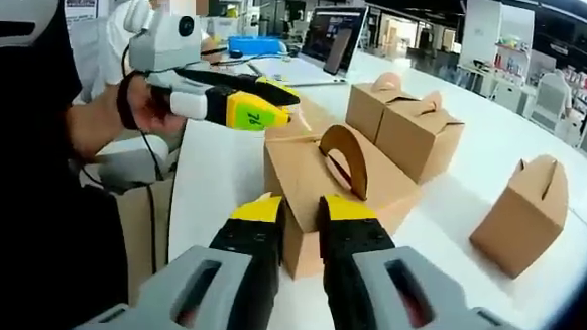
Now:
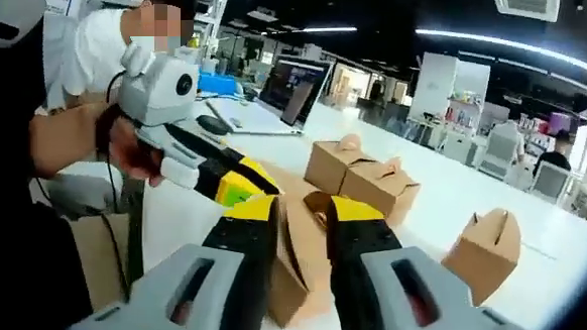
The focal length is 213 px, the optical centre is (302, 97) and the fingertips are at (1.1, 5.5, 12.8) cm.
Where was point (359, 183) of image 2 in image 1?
[397, 121]
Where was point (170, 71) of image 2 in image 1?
[171, 17]
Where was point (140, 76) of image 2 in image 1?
[144, 32]
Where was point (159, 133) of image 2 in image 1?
[168, 76]
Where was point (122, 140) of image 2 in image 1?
[138, 98]
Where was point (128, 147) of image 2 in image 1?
[146, 102]
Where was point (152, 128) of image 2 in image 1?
[161, 73]
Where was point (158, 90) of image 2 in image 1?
[161, 35]
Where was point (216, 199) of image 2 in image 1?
[227, 123]
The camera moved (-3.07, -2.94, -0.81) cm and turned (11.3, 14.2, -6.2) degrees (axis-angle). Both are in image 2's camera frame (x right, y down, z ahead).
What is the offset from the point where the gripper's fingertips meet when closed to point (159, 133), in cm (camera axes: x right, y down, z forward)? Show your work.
In image 1: (168, 76)
Lens distortion: too large to triangulate
Estimated depth ≈ 15.7 cm
Right of the camera ≈ -12.7 cm
Down from the camera ≈ 3.2 cm
Offset = (right, down, depth) - fingertips = (-12.7, 3.2, 15.7) - (1.1, 5.5, 12.8) = (-13.8, -2.3, 2.9) cm
Between the fingers? no
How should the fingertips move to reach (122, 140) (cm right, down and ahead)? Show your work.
In image 1: (138, 98)
Lens distortion: too large to triangulate
Estimated depth ≈ 15.1 cm
Right of the camera ≈ -17.7 cm
Down from the camera ≈ 4.2 cm
Offset = (right, down, depth) - fingertips = (-17.7, 4.2, 15.1) - (1.1, 5.5, 12.8) = (-18.8, -1.3, 2.3) cm
Between the fingers? no
